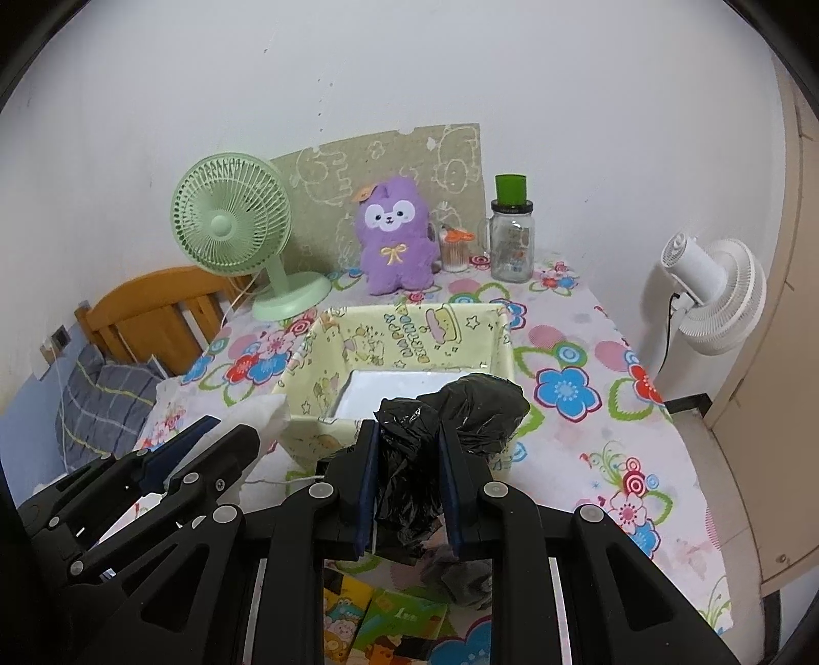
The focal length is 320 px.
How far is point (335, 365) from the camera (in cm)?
34.8
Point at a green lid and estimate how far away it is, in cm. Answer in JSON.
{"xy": [510, 185], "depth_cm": 43.0}
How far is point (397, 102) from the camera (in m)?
0.45
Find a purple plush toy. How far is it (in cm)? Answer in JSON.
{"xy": [399, 252], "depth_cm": 51.8}
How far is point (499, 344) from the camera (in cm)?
26.3
